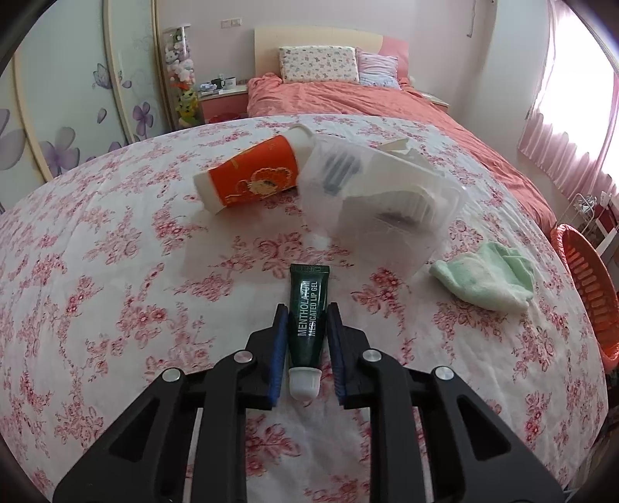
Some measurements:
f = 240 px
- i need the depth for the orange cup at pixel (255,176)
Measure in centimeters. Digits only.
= 13.6
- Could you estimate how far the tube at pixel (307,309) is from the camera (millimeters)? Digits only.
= 119
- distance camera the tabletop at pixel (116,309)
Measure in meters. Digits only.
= 0.120
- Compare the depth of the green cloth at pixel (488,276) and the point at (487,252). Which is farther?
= point at (487,252)
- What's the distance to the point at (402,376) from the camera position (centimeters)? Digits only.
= 6.4
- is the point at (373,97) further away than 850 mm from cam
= Yes
